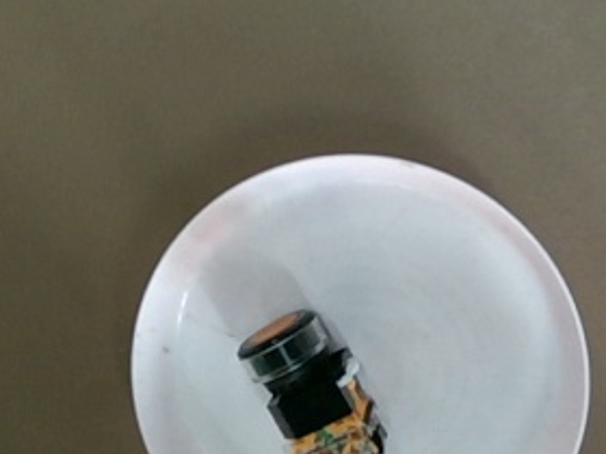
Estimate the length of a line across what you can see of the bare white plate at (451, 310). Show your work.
Real span ~ 18.5 cm
Opposite edges: (133, 376), (587, 376)
Span in the image = 587 - 133 = 454 px
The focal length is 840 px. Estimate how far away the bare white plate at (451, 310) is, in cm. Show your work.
Depth = focal length * real span / span in the image = 840 * 18.5 / 454 = 34.2 cm
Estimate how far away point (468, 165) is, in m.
0.340
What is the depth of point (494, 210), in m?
0.327
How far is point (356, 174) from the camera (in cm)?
33.0
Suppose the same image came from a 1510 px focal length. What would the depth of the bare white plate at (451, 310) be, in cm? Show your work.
Depth = focal length * real span / span in the image = 1510 * 18.5 / 454 = 61.5 cm
